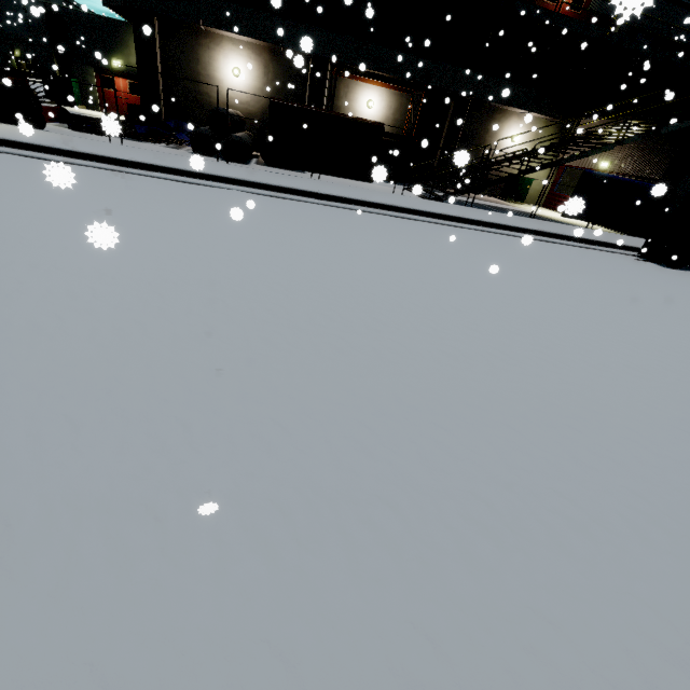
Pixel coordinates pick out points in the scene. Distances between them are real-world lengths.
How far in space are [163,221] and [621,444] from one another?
695 cm

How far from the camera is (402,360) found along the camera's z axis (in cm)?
350

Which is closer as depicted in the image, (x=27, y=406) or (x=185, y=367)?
(x=27, y=406)

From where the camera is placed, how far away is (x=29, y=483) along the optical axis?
1.81m

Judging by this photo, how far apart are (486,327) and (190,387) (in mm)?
3690

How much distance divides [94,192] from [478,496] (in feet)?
27.2

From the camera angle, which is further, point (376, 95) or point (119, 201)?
point (376, 95)

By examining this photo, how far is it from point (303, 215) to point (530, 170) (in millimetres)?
11274

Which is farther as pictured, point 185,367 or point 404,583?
point 185,367

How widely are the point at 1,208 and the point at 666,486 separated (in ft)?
27.8

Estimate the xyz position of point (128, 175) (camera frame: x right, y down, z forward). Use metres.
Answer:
(-5.40, -4.24, 8.62)

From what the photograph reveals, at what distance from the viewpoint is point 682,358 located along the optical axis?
4.98m

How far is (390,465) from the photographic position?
2336 mm

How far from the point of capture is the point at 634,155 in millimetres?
17438

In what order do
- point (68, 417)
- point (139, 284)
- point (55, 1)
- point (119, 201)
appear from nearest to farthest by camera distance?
point (68, 417) < point (139, 284) < point (119, 201) < point (55, 1)

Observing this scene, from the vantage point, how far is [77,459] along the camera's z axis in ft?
6.41

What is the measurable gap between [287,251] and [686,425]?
216 inches

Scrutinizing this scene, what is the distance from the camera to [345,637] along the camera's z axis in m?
1.49

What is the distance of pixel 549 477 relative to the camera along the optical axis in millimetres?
2514

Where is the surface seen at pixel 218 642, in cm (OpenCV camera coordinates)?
(-51, 121, 140)

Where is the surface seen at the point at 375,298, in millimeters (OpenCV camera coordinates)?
(423, -646, 4750)

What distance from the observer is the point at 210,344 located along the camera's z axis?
3125 mm

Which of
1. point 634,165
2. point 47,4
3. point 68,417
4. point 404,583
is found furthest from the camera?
point 47,4
